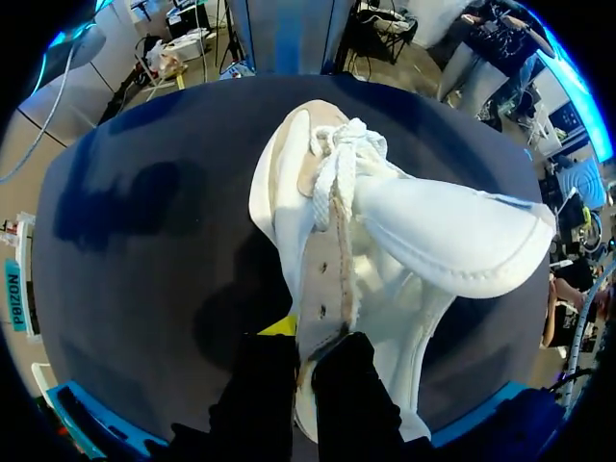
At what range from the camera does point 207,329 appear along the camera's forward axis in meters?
0.20

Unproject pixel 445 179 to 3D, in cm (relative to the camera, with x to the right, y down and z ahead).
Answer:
(20.9, -8.5, 24.7)

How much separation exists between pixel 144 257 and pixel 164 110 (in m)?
0.25

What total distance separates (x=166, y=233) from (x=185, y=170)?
84 millimetres

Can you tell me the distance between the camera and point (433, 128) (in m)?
0.26

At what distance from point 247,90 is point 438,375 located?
1.715 feet

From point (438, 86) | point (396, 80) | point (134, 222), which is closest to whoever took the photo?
point (134, 222)

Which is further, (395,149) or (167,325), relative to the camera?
(395,149)

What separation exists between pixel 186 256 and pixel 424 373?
13.83 inches

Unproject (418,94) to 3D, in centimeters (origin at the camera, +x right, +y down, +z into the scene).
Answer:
(21.3, -26.8, 27.4)

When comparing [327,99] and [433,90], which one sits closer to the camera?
[327,99]

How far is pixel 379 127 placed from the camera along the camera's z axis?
25.0cm

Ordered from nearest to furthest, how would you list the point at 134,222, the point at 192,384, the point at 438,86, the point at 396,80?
the point at 192,384 < the point at 134,222 < the point at 438,86 < the point at 396,80

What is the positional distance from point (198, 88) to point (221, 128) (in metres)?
0.13

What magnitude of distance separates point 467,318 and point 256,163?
14.63 inches

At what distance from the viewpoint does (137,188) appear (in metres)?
0.21

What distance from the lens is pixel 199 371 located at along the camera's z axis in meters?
0.19

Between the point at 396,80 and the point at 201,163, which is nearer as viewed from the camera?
the point at 201,163

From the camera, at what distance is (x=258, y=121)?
0.24 m

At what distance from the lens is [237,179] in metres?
0.23

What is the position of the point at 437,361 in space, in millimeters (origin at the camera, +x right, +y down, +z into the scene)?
(188, 180, 205)

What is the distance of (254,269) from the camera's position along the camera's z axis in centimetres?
21.1

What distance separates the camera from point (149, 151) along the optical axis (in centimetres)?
22.4
